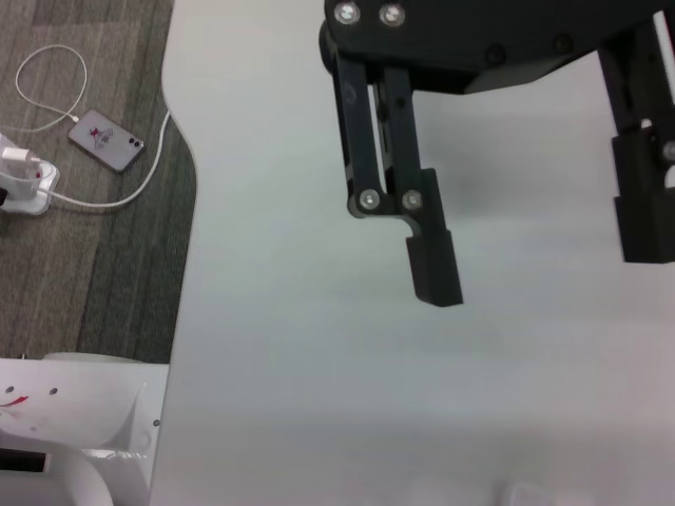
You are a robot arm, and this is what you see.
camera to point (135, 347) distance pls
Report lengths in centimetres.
106.5 centimetres
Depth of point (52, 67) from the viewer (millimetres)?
1289 millimetres
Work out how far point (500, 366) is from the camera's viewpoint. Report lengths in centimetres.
22.5 centimetres
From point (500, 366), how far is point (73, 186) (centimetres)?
112.1 centimetres
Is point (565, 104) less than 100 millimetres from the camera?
nope
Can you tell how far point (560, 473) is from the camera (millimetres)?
210 millimetres
